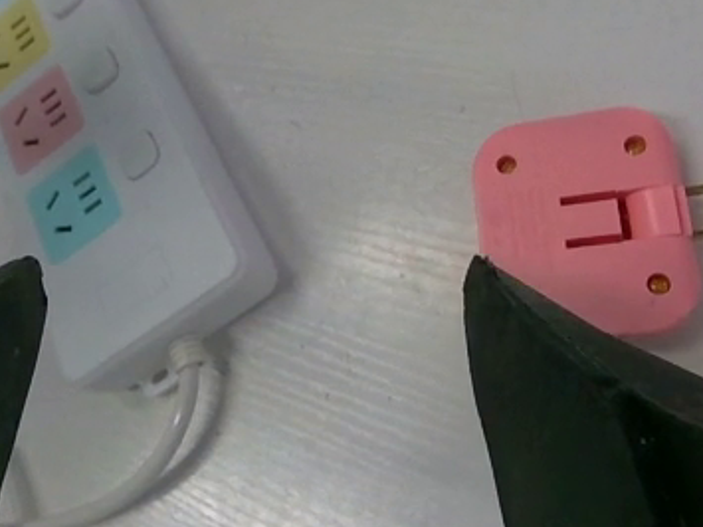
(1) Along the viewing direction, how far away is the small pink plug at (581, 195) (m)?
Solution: 0.220
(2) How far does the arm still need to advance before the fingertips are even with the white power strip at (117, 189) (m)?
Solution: 0.093
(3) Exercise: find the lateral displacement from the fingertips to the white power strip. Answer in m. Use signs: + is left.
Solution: 0.052
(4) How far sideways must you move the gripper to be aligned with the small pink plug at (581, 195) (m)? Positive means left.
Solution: -0.091
